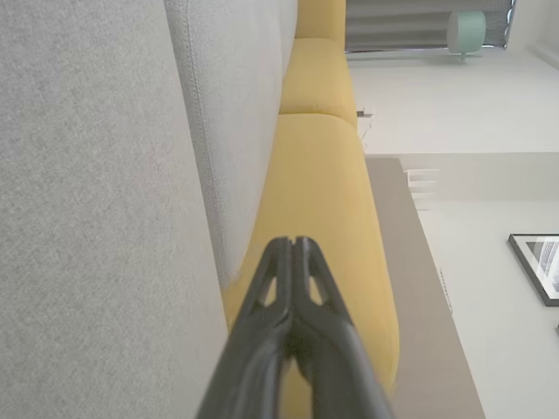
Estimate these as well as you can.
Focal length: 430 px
(1) In terms of distance from the camera, by what margin does the surface at 529,290 exceed the surface at 84,120 in cm? A rough figure will do. Spell it out.
Solution: One hundred forty-seven centimetres
(2) In terms of distance from the camera, by what margin does the surface at 489,66 exceed the surface at 540,164 in cm? A rough figure will do. Spell it out.
Solution: One hundred eighteen centimetres
(3) In terms of distance from the camera, by what margin does the surface at 488,110 exceed the surface at 466,238 in cm? A rough figure will do. Spell it out.
Solution: Fifty-two centimetres
(4) What's the camera's distance to the surface at 92,409 in cm? A rough figure will do. Spell it out.
Solution: Twenty-three centimetres
